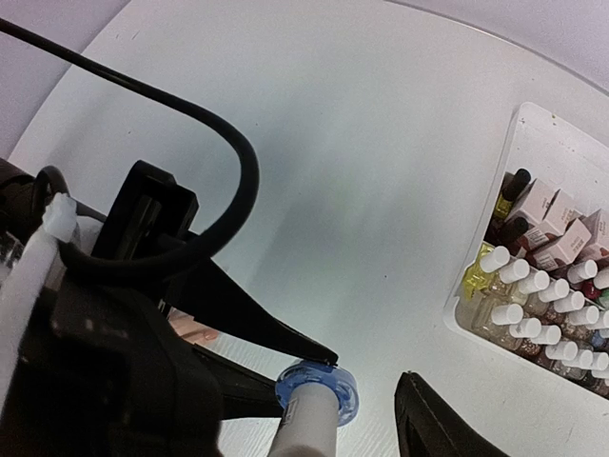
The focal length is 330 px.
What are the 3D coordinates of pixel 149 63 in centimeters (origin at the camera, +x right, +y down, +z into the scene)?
(-25.0, -28.1, 46.7)

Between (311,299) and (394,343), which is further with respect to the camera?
(311,299)

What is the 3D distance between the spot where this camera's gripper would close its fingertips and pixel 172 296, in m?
0.050

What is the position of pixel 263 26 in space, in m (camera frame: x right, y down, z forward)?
(-0.054, -0.316, 0.441)

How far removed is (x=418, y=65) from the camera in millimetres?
368

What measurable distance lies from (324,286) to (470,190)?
0.598 ft

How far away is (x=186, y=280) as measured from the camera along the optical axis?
10.0 centimetres

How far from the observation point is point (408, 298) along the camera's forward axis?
0.955 ft

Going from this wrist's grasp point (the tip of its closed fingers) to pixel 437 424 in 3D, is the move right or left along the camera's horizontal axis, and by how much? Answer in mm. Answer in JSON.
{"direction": "right", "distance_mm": 34}

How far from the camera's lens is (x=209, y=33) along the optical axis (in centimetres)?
46.0

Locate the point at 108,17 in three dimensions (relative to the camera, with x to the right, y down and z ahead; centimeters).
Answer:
(-44.3, -49.4, 56.4)

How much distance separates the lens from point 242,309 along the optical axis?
4.30 inches

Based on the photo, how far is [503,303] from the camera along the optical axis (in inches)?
9.33

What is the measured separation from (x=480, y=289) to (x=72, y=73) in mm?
793

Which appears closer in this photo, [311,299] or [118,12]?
[311,299]

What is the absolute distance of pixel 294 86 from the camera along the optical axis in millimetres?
389

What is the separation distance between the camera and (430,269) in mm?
295

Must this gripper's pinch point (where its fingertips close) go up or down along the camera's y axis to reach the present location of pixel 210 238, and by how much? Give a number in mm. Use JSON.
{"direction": "up", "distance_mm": 50}

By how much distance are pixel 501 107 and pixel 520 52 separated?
4.98 inches

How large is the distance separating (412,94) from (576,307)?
29.1cm

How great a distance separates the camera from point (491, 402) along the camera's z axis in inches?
9.63

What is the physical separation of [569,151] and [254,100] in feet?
1.322

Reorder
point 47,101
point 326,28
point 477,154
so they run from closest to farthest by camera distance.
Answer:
1. point 477,154
2. point 326,28
3. point 47,101

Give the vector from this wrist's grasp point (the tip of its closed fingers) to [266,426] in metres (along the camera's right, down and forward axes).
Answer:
(-0.029, 0.139, 0.184)

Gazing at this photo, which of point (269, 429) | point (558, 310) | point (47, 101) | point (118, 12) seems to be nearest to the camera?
point (558, 310)

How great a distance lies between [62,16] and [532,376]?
3.178ft

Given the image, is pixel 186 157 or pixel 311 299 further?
pixel 186 157
